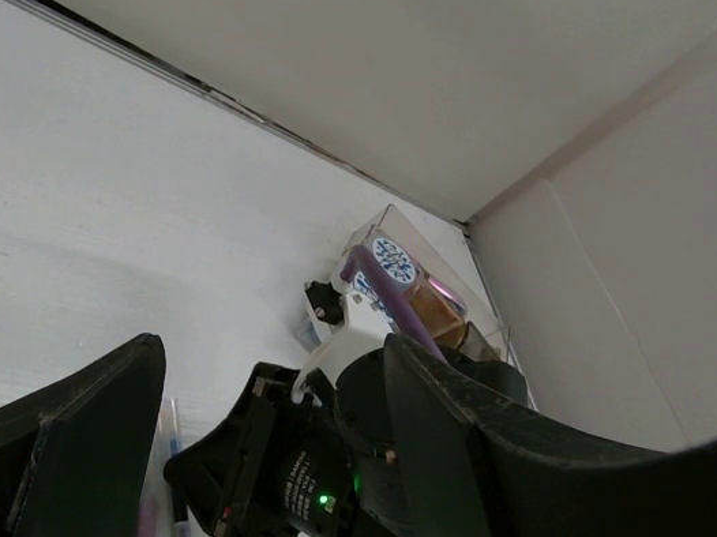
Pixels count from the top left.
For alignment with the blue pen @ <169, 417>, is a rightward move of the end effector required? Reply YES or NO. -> NO
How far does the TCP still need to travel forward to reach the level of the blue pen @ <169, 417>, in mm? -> Still 84 mm.
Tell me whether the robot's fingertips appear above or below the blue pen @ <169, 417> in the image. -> The robot's fingertips appear above the blue pen @ <169, 417> in the image.
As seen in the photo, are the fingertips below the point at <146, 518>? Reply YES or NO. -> NO.
